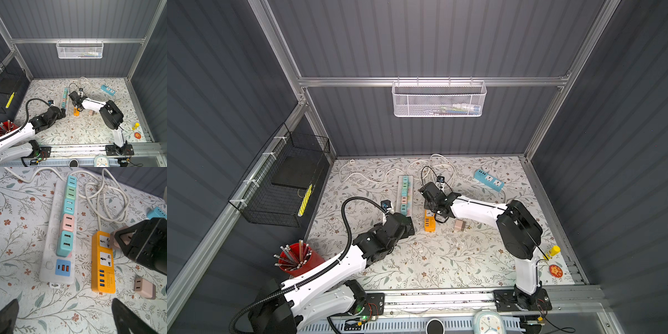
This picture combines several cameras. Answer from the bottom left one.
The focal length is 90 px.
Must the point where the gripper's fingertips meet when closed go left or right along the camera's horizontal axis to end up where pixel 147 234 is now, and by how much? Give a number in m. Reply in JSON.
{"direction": "right", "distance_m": 0.108}

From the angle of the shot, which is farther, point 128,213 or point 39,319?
point 128,213

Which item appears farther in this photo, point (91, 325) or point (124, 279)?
point (124, 279)

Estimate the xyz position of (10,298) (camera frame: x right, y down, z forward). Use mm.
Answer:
(-150, 93, 167)

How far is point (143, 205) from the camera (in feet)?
1.667

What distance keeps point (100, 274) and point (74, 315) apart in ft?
0.357

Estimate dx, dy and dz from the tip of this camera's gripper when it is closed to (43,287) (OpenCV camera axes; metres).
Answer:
(-0.073, 0.030, 0.109)

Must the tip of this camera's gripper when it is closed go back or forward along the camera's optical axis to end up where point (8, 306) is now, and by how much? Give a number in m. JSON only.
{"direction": "back", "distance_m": 0.024}

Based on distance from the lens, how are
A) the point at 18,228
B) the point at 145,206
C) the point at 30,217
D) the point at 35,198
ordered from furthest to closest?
the point at 145,206
the point at 35,198
the point at 30,217
the point at 18,228

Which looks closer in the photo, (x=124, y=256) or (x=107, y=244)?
(x=107, y=244)

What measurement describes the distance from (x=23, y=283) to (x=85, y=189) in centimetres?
36.5

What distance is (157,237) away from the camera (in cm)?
15.3

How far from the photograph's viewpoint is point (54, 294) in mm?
208

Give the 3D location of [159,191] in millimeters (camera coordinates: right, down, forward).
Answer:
(412, -307, 620)

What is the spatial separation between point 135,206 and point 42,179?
1.344 ft

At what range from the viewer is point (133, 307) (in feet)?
0.951

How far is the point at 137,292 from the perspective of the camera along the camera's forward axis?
0.300m

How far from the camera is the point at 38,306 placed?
0.610ft

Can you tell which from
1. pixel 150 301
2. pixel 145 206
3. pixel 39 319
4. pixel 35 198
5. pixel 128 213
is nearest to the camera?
pixel 39 319

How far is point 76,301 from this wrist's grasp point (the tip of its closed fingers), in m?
0.147

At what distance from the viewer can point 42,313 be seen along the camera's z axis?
0.185 meters

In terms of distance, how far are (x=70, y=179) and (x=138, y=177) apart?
0.448m

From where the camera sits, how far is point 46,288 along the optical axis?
0.205 meters

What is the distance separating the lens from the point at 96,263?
0.255 meters

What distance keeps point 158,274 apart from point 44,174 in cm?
52.2

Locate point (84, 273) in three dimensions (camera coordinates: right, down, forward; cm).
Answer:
(0.1, 5.9, 26.0)

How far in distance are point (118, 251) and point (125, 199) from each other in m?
0.249
